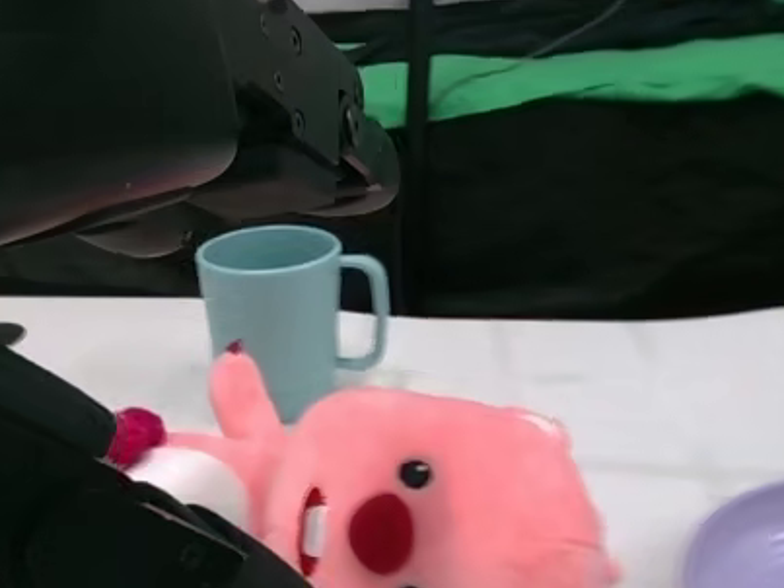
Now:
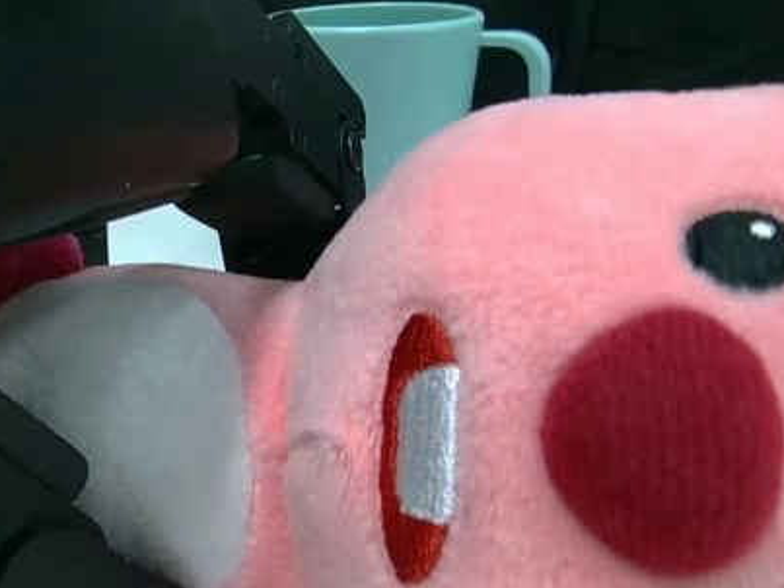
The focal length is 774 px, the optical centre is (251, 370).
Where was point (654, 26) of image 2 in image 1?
[470, 159]
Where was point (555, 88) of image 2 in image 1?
[404, 206]
